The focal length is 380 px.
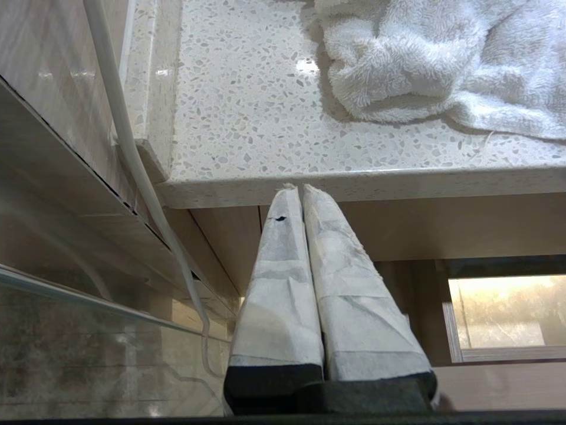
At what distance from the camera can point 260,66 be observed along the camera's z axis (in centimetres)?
28.9

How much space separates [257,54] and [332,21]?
5.9 centimetres

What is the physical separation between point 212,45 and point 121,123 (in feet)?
0.40

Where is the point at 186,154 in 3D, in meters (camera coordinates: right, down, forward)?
(-0.068, -0.040, 0.268)

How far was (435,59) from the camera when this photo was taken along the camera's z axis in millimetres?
248

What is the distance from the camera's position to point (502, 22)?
267 mm

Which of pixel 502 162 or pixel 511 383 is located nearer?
pixel 502 162

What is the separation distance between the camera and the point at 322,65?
0.940 ft

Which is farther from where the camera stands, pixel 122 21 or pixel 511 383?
pixel 511 383

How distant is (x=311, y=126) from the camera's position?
0.886 feet

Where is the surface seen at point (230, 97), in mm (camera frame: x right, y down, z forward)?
(-39, -83, 282)

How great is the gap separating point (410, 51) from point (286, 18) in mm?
107

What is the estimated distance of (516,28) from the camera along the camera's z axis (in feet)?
0.87

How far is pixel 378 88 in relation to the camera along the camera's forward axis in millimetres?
257

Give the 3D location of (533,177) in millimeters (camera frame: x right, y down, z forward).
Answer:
(164, -22, 261)

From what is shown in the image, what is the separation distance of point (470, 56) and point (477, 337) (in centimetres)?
52.0

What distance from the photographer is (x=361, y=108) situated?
0.27 meters

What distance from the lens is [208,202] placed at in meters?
0.28

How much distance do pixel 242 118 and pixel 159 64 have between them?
0.07 meters

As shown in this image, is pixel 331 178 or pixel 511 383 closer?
pixel 331 178

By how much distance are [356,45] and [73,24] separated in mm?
170
